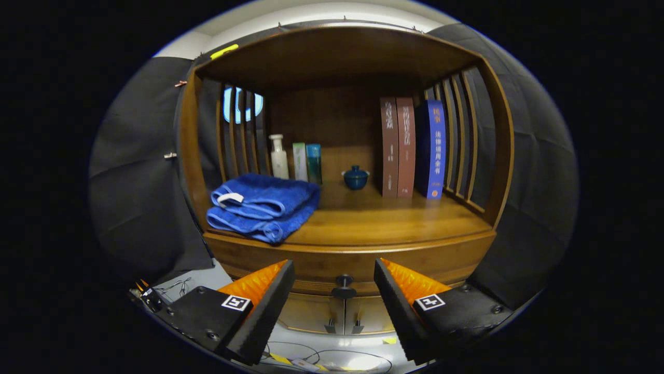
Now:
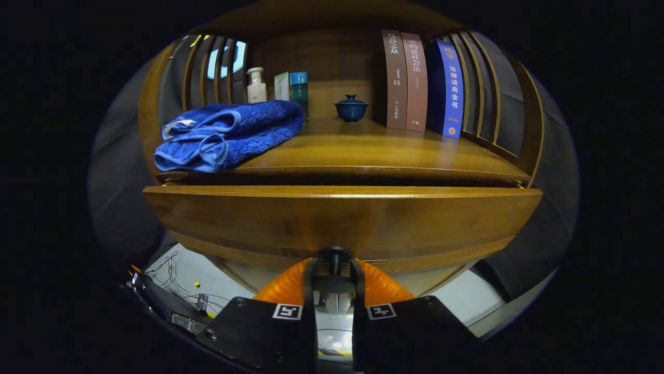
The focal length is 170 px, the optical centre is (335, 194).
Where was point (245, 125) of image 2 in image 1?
[288, 214]
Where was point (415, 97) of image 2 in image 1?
[405, 169]
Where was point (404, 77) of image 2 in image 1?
[397, 151]
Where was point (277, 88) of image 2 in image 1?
[296, 156]
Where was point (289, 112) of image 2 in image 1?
[311, 193]
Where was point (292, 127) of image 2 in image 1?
[313, 203]
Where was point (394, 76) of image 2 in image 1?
[388, 152]
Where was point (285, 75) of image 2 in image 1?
[302, 145]
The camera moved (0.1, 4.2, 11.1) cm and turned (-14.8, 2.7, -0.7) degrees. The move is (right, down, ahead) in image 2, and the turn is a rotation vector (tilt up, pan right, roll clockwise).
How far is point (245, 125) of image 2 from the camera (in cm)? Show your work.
In image 1: (288, 214)
Lens distortion: too large to triangulate
Depth ≈ 13.2 cm
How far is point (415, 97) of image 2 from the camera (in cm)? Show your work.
In image 1: (405, 169)
Lens distortion: too large to triangulate
Depth ≈ 22.6 cm
